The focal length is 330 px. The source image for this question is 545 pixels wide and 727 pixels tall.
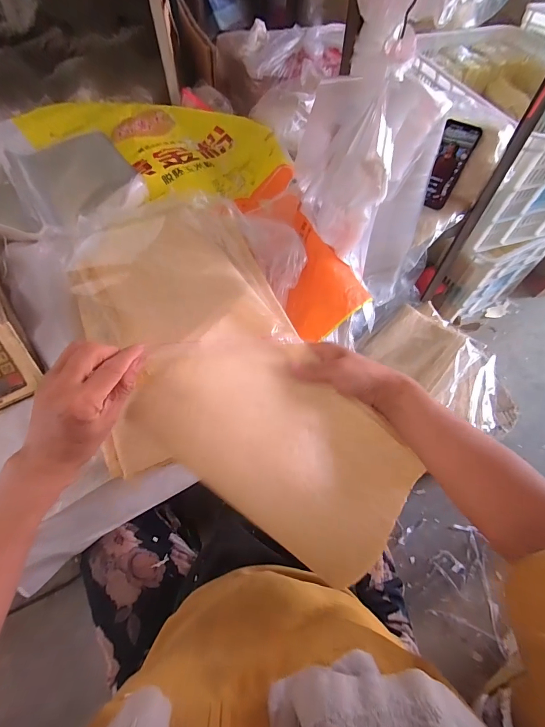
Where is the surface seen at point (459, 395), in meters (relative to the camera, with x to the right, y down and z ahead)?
(0.531, 0.090, 0.945)

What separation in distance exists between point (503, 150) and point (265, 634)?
2.821ft

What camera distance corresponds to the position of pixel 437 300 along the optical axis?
47.81 inches

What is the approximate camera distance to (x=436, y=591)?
84.0 cm

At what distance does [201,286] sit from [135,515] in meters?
0.346

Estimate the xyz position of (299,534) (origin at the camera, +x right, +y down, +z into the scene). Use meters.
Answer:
(0.027, 0.167, 0.326)

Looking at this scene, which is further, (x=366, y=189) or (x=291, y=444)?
(x=366, y=189)

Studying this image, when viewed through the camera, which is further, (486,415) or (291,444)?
(486,415)

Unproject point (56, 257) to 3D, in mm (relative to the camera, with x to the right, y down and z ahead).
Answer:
(-332, -163, 512)

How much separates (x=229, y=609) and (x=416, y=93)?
2.002 ft

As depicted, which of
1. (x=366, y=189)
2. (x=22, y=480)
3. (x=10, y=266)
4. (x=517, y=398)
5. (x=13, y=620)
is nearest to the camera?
(x=22, y=480)

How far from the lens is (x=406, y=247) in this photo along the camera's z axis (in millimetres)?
629

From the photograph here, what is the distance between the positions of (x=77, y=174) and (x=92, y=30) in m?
0.636

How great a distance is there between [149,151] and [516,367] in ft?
4.347

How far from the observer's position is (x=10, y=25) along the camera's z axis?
4.135 ft

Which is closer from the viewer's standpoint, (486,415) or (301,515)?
(301,515)

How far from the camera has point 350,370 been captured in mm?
369

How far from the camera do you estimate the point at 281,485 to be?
337mm

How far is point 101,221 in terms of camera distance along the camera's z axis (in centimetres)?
54.0

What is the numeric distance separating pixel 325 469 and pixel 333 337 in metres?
0.287

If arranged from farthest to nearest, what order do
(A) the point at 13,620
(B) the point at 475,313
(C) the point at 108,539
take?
1. (B) the point at 475,313
2. (A) the point at 13,620
3. (C) the point at 108,539

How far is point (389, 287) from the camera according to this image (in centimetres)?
73.2

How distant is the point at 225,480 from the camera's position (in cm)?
33.6
